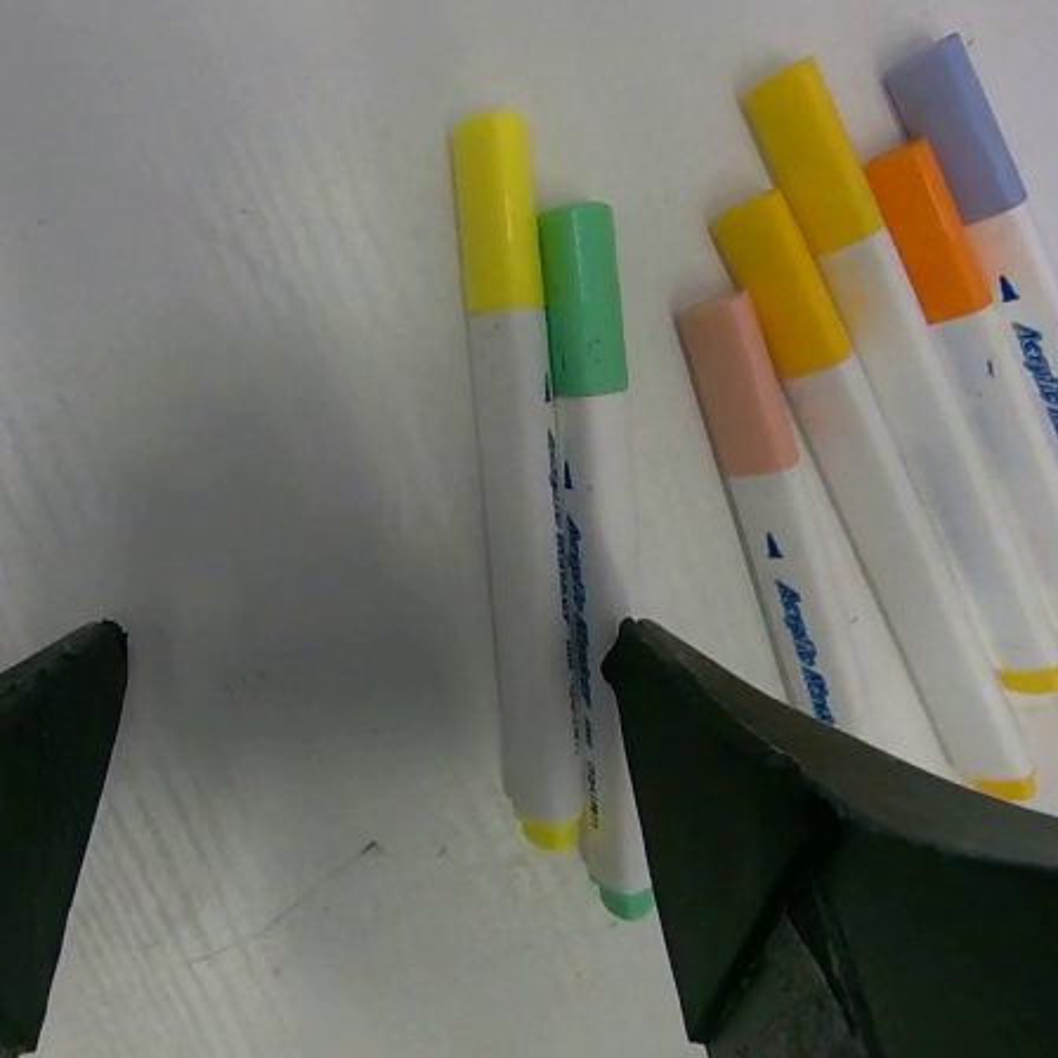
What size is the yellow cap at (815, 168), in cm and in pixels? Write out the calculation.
True size: about 3.0 cm
Endpoints: (776, 77), (848, 244)
Size in the image = sqrt((848 - 776)^2 + (244 - 77)^2) = 182 px
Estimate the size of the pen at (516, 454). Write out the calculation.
True size: about 12.6 cm
Endpoints: (488, 114), (549, 849)
Size in the image = sqrt((549 - 488)^2 + (849 - 114)^2) = 738 px
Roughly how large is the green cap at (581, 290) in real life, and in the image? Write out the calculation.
True size: about 3.1 cm
Endpoints: (574, 203), (591, 396)
Size in the image = sqrt((591 - 574)^2 + (396 - 203)^2) = 194 px
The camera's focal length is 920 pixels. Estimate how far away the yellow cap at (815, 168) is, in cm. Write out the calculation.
Depth = focal length * true size / size in the image = 920 * 3.0 / 182 = 15.2 cm
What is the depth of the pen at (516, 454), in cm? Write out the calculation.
Depth = focal length * true size / size in the image = 920 * 12.6 / 738 = 15.7 cm
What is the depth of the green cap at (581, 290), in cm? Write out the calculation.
Depth = focal length * true size / size in the image = 920 * 3.1 / 194 = 14.7 cm
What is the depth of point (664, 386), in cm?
16.1
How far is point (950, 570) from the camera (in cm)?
16.8
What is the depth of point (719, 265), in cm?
16.0
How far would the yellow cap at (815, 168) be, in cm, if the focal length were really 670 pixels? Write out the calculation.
Depth = focal length * true size / size in the image = 670 * 3.0 / 182 = 11.0 cm
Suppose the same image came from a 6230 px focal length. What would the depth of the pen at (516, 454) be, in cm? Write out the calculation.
Depth = focal length * true size / size in the image = 6230 * 12.6 / 738 = 106.4 cm
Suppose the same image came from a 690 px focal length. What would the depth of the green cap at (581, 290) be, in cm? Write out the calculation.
Depth = focal length * true size / size in the image = 690 * 3.1 / 194 = 11.0 cm
